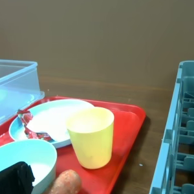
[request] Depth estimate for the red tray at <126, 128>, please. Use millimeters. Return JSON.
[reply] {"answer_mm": 443}
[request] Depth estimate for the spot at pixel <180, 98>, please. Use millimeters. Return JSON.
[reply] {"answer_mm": 380}
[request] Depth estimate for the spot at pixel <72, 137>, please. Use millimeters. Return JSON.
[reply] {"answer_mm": 326}
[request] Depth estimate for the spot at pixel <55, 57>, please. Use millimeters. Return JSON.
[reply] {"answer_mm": 753}
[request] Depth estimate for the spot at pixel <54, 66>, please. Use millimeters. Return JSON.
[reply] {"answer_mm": 776}
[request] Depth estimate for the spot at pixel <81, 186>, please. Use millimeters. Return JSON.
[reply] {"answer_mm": 325}
